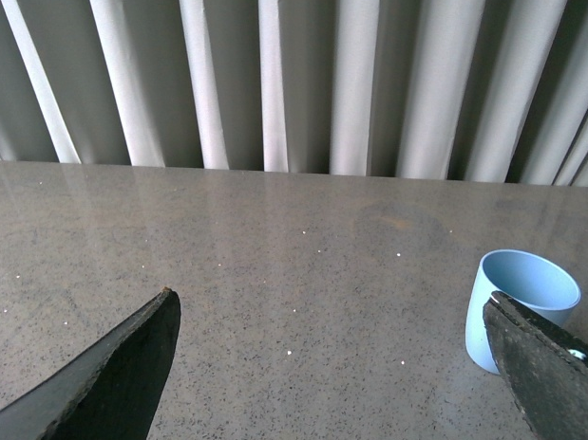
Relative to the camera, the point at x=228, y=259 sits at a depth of 51 cm.
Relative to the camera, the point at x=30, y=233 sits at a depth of 56 cm.
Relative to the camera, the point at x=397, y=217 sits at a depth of 61 cm.
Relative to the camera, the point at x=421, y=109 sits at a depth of 66 cm.
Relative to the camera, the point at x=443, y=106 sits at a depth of 64 cm.
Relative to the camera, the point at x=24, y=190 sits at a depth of 69 cm.
